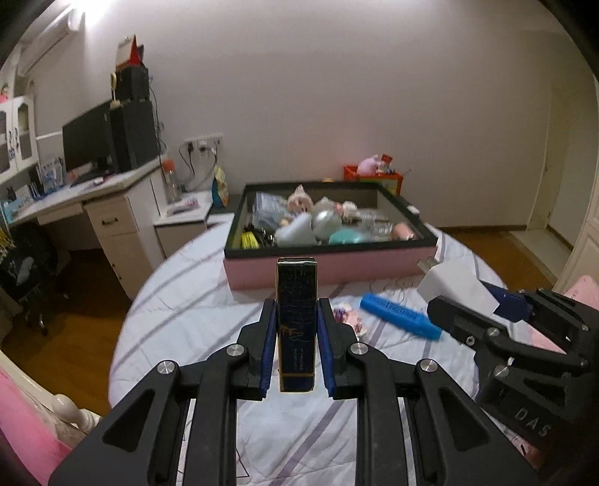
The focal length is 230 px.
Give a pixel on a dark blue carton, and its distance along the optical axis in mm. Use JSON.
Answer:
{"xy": [295, 318], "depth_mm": 107}

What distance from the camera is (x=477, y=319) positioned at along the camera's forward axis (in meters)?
0.085

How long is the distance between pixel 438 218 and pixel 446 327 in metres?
1.929

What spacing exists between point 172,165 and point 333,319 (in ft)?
4.457

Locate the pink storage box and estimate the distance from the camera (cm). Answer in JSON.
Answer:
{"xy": [330, 267], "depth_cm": 27.0}

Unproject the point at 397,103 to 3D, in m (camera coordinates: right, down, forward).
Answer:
(0.657, -0.905, 1.150)

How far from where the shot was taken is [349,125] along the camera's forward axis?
122.4cm

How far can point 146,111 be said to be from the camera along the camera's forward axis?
900 millimetres

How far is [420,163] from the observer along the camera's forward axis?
1384 mm

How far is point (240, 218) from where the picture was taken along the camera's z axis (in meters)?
0.356

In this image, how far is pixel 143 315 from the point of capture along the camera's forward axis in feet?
0.750

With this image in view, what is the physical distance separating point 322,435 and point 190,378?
133 millimetres

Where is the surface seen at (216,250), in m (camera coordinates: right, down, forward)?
(-0.121, 0.007, 0.347)

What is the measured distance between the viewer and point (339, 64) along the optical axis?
39.78 inches

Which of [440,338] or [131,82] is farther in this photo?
[131,82]

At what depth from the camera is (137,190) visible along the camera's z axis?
34.40 inches

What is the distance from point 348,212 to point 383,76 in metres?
1.261

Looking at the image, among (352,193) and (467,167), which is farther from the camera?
(467,167)

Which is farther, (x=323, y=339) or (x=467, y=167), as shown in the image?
(x=467, y=167)
